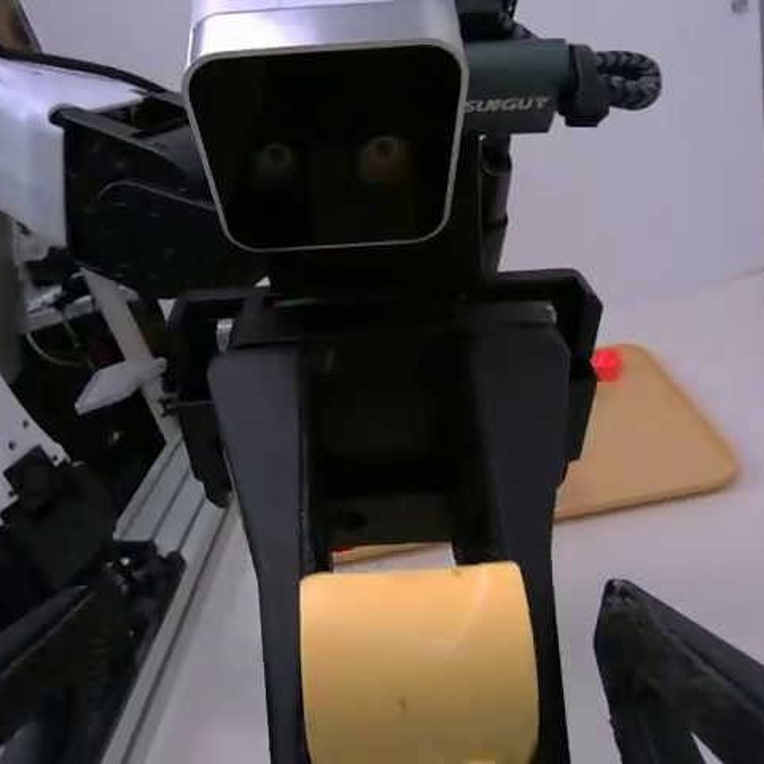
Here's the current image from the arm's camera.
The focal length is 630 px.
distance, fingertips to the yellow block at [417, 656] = 1.3 cm.
